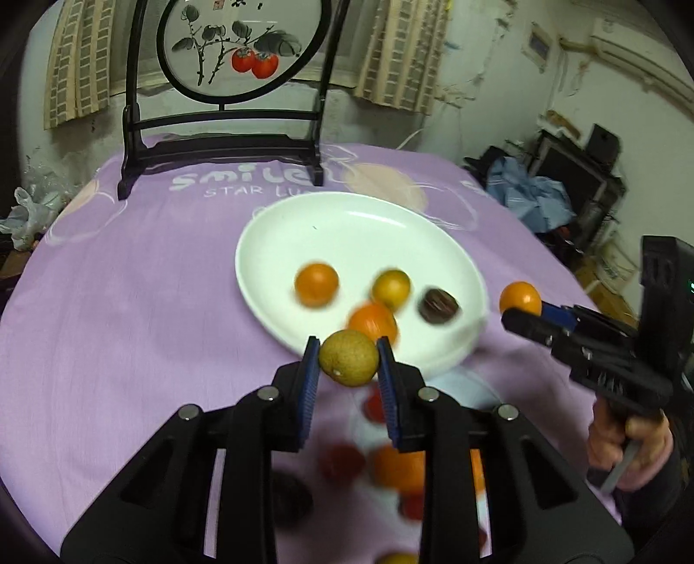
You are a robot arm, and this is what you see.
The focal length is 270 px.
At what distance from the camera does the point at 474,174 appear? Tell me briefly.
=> Maybe 120.5 cm.
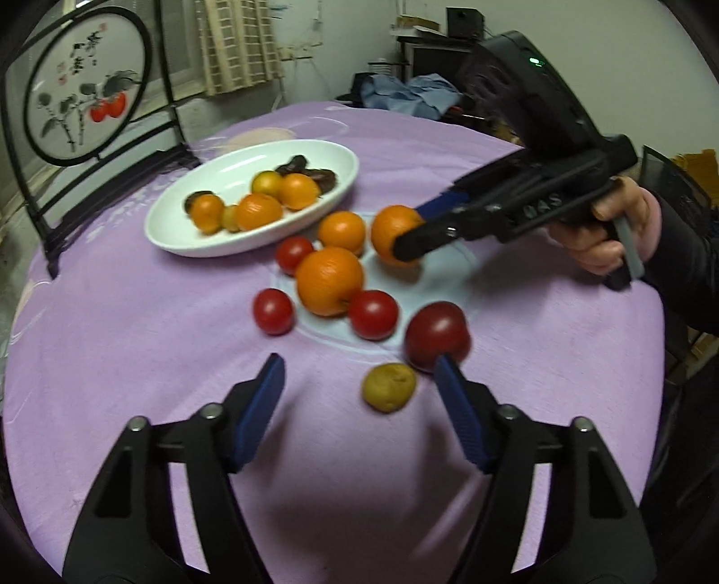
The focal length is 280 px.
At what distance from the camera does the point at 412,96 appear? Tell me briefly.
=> Maybe 103.6 cm.
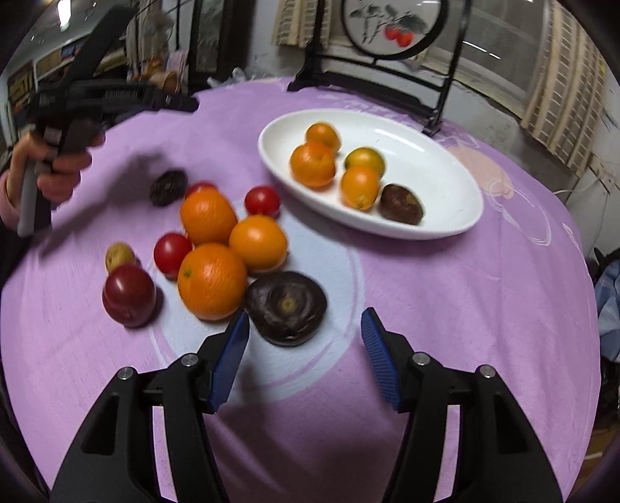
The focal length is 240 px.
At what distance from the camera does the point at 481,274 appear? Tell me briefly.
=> Maybe 17.9 cm.
